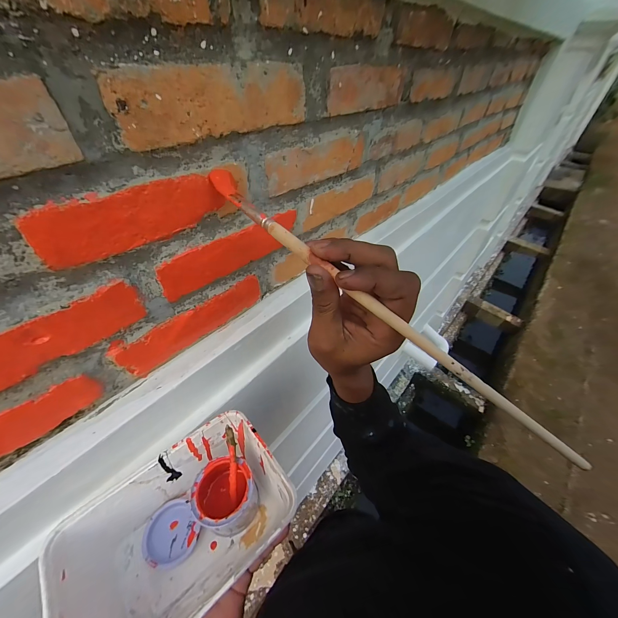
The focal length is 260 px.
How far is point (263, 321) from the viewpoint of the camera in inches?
13.09

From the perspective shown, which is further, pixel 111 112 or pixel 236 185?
pixel 236 185

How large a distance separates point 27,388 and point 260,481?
232mm

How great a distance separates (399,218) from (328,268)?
41.4 centimetres

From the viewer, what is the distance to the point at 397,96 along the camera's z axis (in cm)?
34.4

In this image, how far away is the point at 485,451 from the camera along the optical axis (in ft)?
4.215

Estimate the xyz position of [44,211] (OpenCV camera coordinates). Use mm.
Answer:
(-157, -58, 154)

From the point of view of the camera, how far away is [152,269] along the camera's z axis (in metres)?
0.219

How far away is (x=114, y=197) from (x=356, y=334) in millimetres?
196

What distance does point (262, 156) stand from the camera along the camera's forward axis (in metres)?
0.243

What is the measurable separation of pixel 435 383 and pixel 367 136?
1.669 metres

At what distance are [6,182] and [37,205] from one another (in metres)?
0.015

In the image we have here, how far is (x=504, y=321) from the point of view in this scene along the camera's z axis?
1979 millimetres

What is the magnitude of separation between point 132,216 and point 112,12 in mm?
105

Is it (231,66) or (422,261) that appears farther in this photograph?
(422,261)

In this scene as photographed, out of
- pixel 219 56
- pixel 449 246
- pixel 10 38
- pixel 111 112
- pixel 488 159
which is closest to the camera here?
pixel 10 38

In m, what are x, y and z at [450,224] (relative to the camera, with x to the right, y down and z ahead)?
(0.488, -0.292, 0.896)

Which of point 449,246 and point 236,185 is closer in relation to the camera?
point 236,185

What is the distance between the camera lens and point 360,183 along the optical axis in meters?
0.379

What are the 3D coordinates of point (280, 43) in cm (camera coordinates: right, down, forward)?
(-2.2, -21.1, 20.6)

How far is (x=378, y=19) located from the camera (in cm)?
25.6

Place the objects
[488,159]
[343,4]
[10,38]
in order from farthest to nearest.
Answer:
[488,159] → [343,4] → [10,38]

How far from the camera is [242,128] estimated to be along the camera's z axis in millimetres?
213
